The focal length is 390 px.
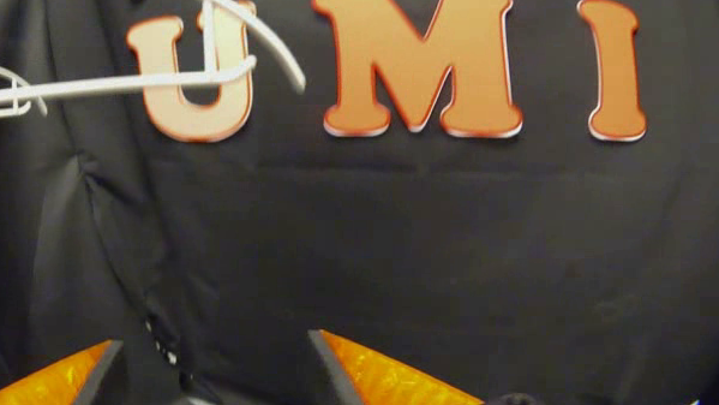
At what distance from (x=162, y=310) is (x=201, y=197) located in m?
0.55

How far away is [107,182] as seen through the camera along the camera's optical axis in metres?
0.86

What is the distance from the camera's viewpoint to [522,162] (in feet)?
2.37

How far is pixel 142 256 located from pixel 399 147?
811 mm

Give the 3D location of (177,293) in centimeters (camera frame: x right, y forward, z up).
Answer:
(-52.9, 104.4, -32.4)

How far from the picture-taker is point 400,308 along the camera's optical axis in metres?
0.84

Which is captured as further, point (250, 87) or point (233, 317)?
point (233, 317)

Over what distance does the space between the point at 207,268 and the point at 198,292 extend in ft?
0.37

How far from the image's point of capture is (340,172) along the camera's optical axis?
766 millimetres

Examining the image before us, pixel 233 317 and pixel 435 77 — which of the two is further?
pixel 233 317

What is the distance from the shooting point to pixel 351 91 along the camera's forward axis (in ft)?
2.33

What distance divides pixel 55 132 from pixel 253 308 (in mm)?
748

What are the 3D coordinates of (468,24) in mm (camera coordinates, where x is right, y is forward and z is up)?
(239, 653, 359)

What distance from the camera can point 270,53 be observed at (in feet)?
2.31

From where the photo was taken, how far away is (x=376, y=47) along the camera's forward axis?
68.1cm

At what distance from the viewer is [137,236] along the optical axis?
96.6cm

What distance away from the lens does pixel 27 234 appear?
716 mm

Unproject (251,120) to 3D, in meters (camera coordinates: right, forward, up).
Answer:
(-0.216, 0.755, 0.191)

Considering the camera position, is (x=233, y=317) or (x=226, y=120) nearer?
(x=226, y=120)

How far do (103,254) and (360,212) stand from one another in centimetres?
75.8

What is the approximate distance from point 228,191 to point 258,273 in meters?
0.23
